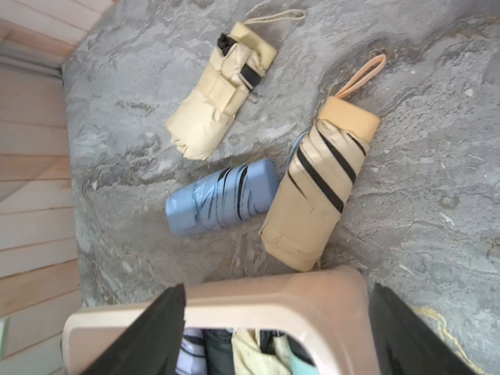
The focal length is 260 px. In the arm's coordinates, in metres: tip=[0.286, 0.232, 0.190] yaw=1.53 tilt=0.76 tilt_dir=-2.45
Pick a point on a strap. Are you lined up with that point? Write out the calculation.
Strap: pixel (374, 65)
Going straight down, the gripper lands at: (380, 224)
Error right in the image ≈ -0.002 m
Error up in the image ≈ 0.144 m
Image right, in the arm's axes = (cos(yaw), sin(yaw)) = (cos(1.53), sin(1.53)) = (0.041, 0.999)
Image up, in the arm's axes = (-sin(yaw), cos(yaw)) = (-0.999, 0.041)
Move = error right × image right + error up × image up = -0.002 × (0.041, 0.999) + 0.144 × (-0.999, 0.041) = (-0.144, 0.004) m
Goal = tip + move = (0.286, 0.232) + (-0.144, 0.004) = (0.142, 0.236) m
Distance to move = √((-0.144)² + 0.004²) = 0.144 m
Lined up (within 0.02 m)? 0.144 ≥ 0.02, so no
